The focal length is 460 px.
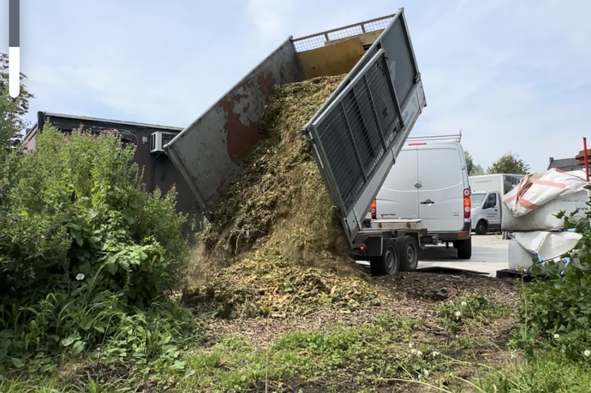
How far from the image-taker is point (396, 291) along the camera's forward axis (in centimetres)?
521

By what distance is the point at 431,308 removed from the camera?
4.59 meters

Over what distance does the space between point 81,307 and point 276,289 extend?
6.17 feet

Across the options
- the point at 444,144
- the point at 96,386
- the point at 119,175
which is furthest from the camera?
the point at 444,144

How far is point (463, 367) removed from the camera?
3113 mm

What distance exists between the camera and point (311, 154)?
16.9ft

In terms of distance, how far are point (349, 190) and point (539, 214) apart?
8.85ft

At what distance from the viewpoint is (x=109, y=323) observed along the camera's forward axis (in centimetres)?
331

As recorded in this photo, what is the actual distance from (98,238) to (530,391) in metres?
3.11

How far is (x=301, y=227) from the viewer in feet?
17.1

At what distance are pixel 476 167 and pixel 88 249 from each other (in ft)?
209

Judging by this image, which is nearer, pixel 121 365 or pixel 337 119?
pixel 121 365

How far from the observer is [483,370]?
2.95m

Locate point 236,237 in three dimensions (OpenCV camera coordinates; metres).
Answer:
(-0.69, 0.48, 5.44)

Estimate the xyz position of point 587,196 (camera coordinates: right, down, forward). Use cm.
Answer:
(386, 0, 614)

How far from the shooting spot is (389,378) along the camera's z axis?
9.52 ft

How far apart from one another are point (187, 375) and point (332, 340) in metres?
1.13

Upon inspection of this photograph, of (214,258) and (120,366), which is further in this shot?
(214,258)

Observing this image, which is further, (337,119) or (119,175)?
(337,119)

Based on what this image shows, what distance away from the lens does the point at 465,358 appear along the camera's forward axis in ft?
10.8

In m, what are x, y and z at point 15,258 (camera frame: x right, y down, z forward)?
(-1.91, 0.42, 3.16)

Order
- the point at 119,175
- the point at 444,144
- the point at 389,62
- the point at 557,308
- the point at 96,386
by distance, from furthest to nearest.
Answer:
the point at 444,144
the point at 389,62
the point at 119,175
the point at 557,308
the point at 96,386

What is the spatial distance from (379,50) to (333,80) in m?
0.98
